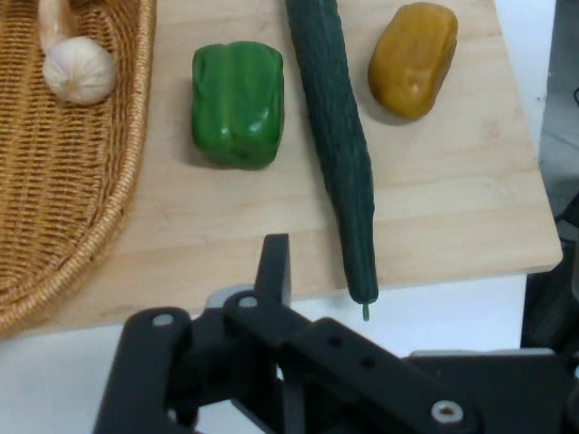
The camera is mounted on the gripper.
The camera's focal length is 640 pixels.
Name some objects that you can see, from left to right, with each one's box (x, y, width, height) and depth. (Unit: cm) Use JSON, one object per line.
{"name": "white garlic bulb", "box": [43, 36, 73, 69], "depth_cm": 45.8}
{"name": "green bell pepper", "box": [191, 42, 93, 126], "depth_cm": 43.2}
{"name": "yellow bell pepper", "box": [369, 3, 89, 116], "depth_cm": 45.7}

